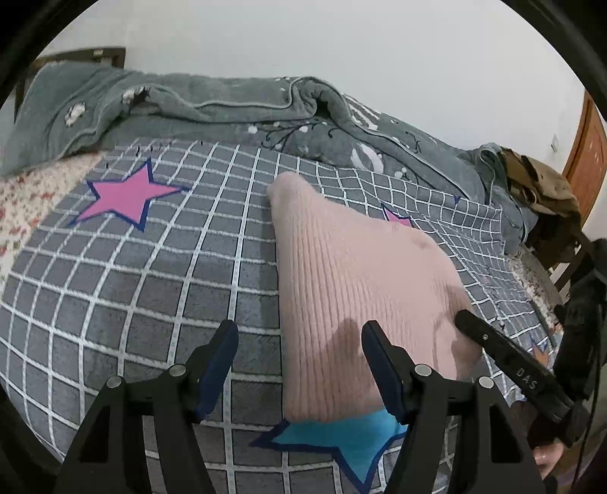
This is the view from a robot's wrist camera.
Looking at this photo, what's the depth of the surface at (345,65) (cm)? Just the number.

61.8

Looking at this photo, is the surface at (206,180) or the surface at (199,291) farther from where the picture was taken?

surface at (206,180)

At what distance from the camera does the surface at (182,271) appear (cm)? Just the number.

19.5

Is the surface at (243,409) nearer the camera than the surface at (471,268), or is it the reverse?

surface at (243,409)

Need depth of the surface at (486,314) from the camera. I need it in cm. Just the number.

26.5

